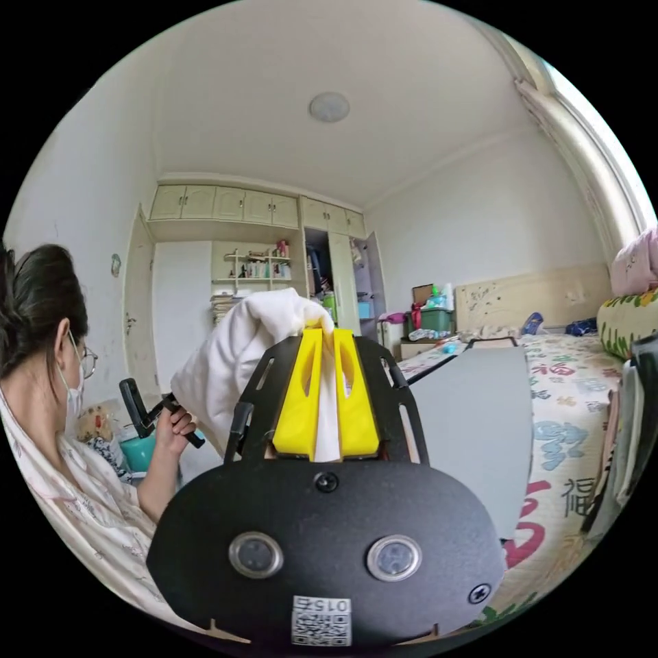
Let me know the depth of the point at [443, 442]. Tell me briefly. Somewhere near 0.37 meters.
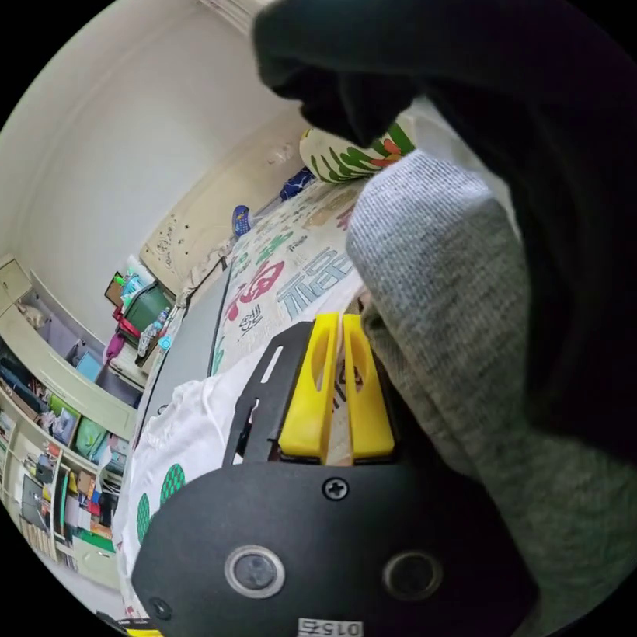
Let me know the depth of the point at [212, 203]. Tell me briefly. Somewhere near 1.83 meters.
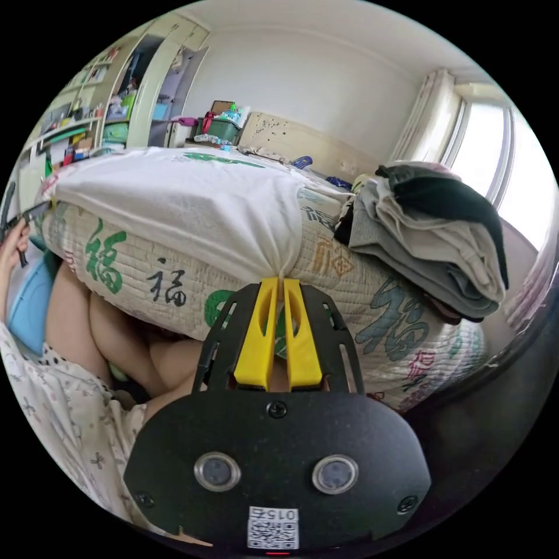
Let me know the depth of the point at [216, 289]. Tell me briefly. Somewhere near 0.21 meters.
